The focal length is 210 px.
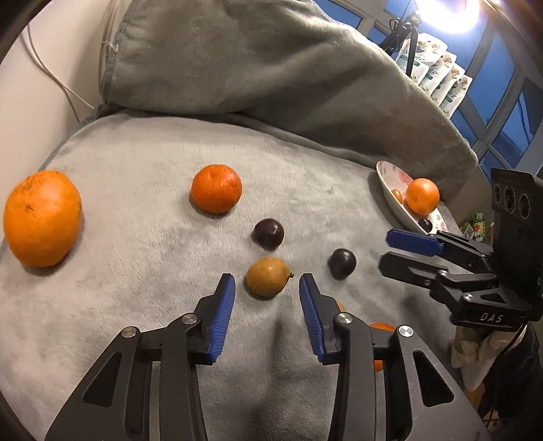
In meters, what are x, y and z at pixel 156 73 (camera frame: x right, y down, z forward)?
(-0.134, -0.183, 0.174)

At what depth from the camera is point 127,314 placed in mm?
92

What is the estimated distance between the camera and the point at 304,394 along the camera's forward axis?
3.76 inches

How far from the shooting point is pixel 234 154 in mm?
220

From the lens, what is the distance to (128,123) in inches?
7.67

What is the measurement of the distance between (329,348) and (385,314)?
0.13 meters

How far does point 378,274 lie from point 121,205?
240mm

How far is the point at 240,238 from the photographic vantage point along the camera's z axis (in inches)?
6.22

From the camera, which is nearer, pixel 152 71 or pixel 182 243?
pixel 182 243

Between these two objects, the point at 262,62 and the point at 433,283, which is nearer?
the point at 433,283

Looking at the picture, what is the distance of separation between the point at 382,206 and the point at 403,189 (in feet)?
0.35

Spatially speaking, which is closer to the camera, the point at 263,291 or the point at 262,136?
the point at 263,291

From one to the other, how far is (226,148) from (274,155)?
2.31 inches

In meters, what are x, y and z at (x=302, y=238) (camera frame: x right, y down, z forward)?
(0.030, 0.011, 0.179)

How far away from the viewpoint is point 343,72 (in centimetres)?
21.3

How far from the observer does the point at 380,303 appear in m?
0.16

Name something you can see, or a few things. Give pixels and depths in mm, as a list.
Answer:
- small orange (216,188): 149 mm

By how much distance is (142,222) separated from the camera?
13.4 cm
